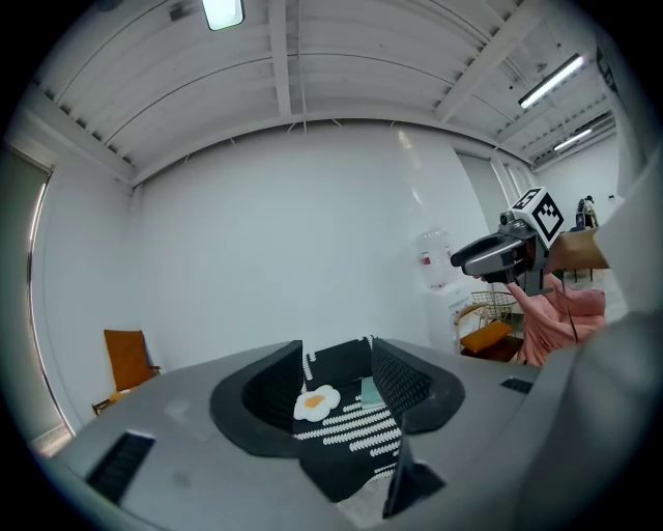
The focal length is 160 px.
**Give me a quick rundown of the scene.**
It's a wide fisheye view of a white-walled room with exposed ceiling beams. Black gripper jaws are in front of a black-and-white patterned surface with a soft egg-shaped item on it. On the right, an arm holds a device with a black-and-white marker cube, near a pink-covered seat and a water bottle.

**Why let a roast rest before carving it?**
Resting lets the juices settle so less runs out when you slice it.

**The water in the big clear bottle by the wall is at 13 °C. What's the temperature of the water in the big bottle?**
13 °C

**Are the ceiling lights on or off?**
The ceiling lights in view are on.

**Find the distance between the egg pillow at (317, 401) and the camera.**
31.7 inches

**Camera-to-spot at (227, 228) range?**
44.0 inches

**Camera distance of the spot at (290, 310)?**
44.3 inches

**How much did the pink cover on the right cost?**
I can't tell its price from a photo.

